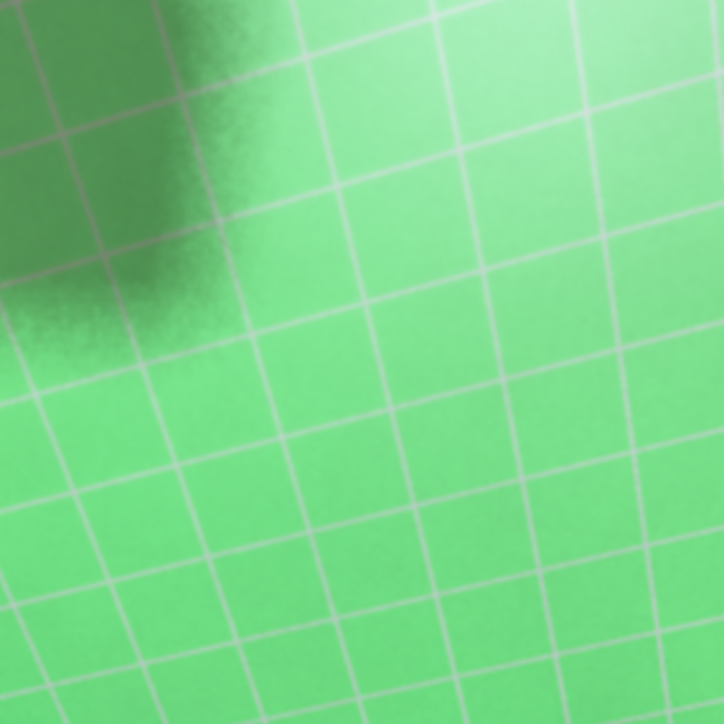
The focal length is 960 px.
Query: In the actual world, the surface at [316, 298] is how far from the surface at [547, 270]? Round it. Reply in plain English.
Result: About 2 centimetres apart.
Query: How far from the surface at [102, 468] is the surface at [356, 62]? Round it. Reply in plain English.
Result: 4 centimetres
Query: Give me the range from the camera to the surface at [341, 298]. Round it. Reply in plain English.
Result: About 9 centimetres.
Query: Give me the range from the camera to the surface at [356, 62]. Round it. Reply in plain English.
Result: Around 8 centimetres.
